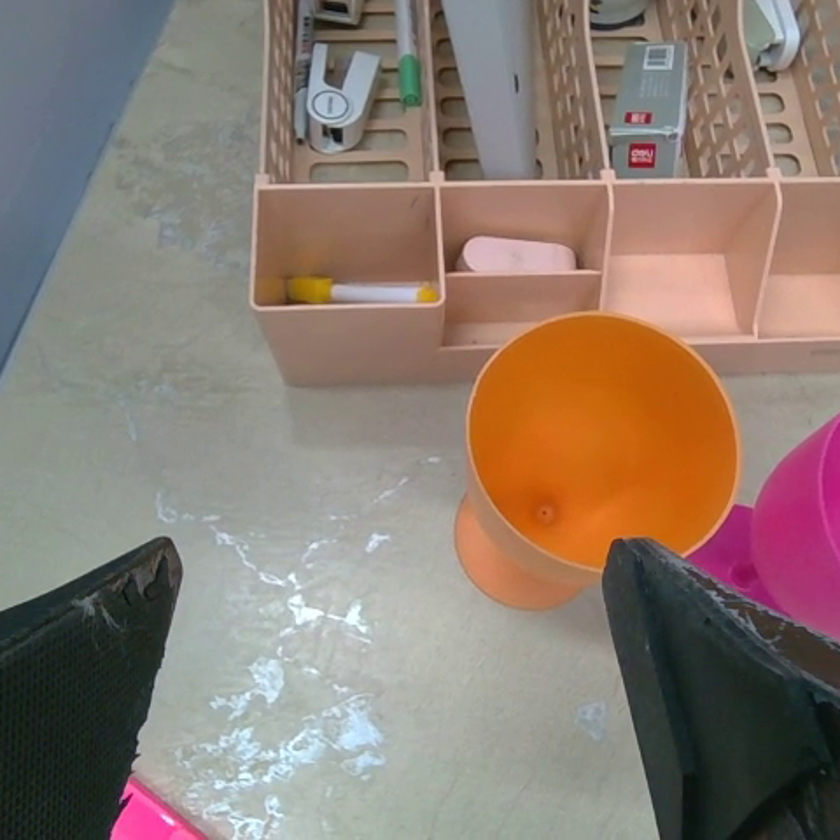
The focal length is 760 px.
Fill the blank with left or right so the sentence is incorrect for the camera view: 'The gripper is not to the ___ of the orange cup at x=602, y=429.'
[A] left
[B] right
A

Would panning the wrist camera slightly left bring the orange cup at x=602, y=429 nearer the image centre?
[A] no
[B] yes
A

